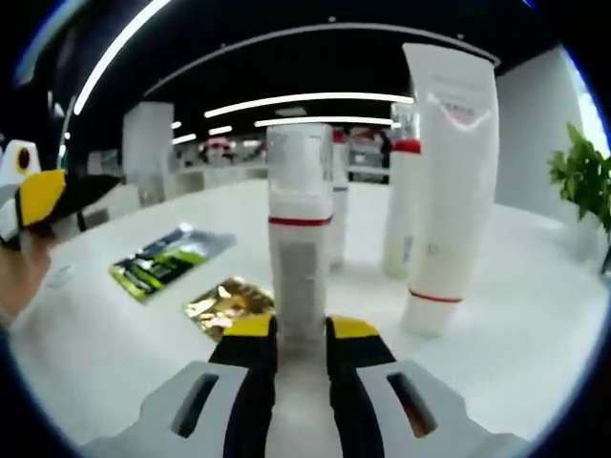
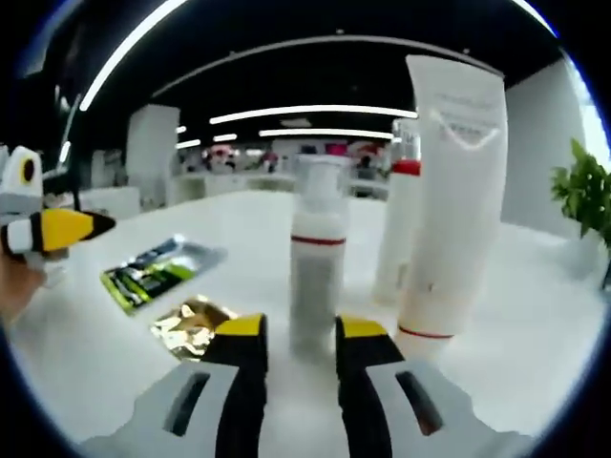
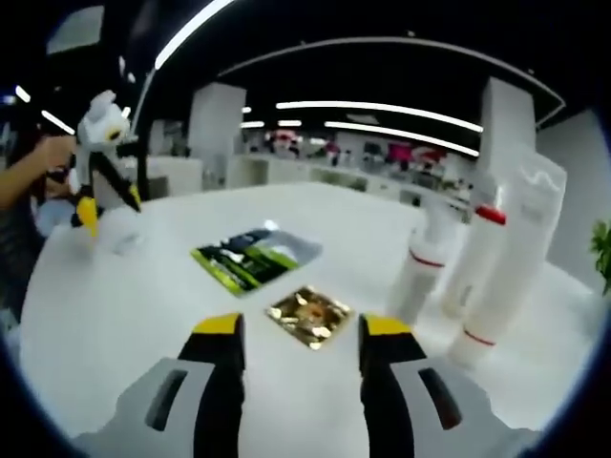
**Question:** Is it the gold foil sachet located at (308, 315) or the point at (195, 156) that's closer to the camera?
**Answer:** the gold foil sachet located at (308, 315)

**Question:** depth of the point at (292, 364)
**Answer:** approx. 5.1 in

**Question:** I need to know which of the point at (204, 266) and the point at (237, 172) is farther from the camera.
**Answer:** the point at (237, 172)

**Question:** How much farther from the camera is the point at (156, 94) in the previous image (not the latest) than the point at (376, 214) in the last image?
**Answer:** 75.0 in

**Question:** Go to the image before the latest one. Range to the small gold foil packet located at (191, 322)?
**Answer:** approx. 5.4 in

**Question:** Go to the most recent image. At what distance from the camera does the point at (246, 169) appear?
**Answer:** approx. 128.5 in

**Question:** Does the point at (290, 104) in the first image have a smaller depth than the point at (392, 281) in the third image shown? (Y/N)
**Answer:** N

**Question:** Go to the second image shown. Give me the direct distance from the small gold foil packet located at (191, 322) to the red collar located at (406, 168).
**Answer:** approx. 8.6 in

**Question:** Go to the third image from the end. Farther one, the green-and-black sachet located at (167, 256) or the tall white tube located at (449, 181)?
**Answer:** the green-and-black sachet

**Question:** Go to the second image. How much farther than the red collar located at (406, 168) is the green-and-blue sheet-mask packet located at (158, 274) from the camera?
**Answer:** approx. 2.0 in

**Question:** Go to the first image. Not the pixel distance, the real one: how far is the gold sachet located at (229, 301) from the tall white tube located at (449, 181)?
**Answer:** approx. 7.0 in

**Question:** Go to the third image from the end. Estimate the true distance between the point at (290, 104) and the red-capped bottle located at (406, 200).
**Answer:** approx. 174.3 in

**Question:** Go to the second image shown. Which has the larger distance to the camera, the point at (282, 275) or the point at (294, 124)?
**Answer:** the point at (294, 124)

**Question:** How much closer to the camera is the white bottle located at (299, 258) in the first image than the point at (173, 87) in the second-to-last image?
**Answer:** 97.2 in

